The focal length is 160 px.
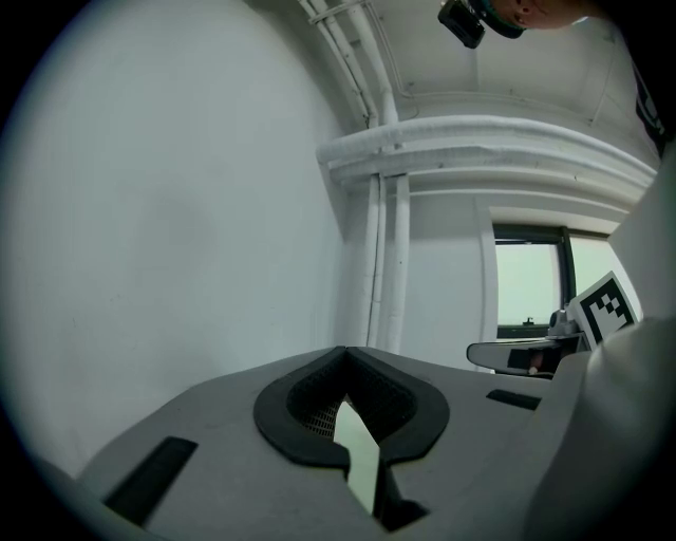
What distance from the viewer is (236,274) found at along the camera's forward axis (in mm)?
526

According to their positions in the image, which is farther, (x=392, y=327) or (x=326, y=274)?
(x=326, y=274)

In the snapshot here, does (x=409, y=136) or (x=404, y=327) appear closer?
(x=409, y=136)

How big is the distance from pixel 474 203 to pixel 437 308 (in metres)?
0.792

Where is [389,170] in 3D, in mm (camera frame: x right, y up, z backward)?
(326, 656, -926)

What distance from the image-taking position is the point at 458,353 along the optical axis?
0.790m

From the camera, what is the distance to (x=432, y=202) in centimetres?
103.3

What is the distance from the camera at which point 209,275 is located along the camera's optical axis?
44.0cm

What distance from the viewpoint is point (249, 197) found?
552mm

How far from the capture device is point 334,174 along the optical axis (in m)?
1.064

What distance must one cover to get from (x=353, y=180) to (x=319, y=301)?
0.962 metres

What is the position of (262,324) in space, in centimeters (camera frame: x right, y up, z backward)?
(-33.2, -23.6, -62.7)

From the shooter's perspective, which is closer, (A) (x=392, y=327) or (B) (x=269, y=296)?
(B) (x=269, y=296)

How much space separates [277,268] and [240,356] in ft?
1.325

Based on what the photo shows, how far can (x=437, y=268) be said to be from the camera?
953mm

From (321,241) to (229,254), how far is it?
587 mm

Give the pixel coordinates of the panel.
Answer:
(359,455)

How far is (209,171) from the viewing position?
0.393 m
